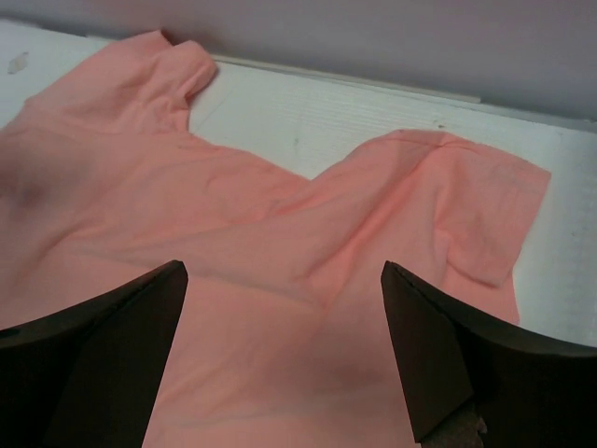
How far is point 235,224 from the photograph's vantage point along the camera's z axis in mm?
352

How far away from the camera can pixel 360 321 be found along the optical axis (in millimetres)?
313

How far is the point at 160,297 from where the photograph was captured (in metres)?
0.123

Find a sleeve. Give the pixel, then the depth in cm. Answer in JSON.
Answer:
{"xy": [485, 215], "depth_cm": 30.7}

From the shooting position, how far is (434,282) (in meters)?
0.306

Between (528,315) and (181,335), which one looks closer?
(528,315)

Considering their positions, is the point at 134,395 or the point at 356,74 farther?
the point at 356,74

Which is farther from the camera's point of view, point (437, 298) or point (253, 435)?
point (253, 435)

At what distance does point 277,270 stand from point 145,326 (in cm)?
22.7

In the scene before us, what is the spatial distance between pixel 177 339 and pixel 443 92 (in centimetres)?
33.9

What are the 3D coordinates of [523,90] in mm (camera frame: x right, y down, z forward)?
(190, -118, 305)

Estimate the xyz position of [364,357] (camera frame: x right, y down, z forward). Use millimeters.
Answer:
(55, 108, 307)

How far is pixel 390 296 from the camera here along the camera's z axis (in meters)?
0.138

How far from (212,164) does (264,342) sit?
0.181 metres

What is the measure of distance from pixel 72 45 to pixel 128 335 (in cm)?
48.1

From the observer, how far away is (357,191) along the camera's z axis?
0.333 meters

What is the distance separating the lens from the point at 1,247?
0.406 m

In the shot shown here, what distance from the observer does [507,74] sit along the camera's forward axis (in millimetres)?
295
